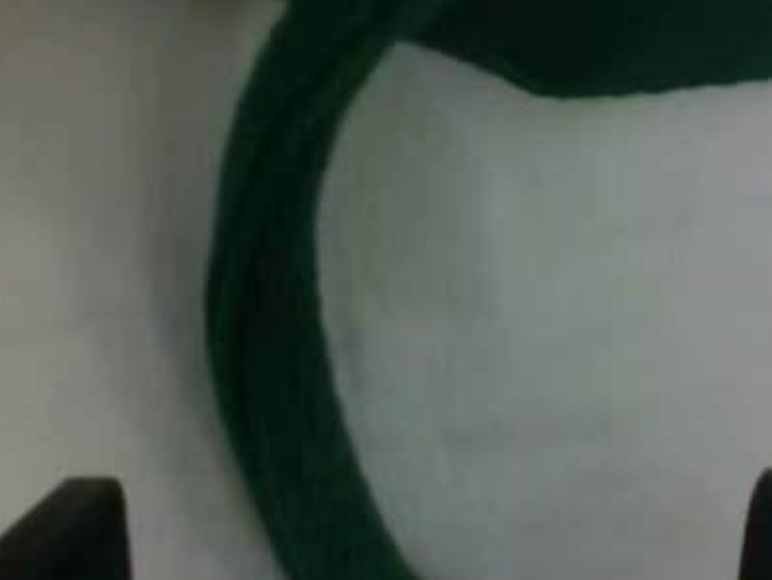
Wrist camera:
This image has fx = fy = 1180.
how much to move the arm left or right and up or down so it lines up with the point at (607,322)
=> Right by 2.6cm, then up by 0.3cm.
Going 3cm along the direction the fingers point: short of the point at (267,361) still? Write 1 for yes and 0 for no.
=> 1
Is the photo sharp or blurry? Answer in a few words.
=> Somewhat blurry
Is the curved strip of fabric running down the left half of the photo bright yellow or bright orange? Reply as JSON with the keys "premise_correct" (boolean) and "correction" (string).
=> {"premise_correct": false, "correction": "The curved strip is neither yellow nor orange; it is dark green."}
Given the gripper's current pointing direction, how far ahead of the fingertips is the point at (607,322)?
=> 5.0cm.
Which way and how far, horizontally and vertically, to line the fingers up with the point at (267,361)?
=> Left by 2.2cm, then up by 0.0cm.
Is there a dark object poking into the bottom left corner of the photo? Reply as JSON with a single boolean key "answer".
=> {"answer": true}
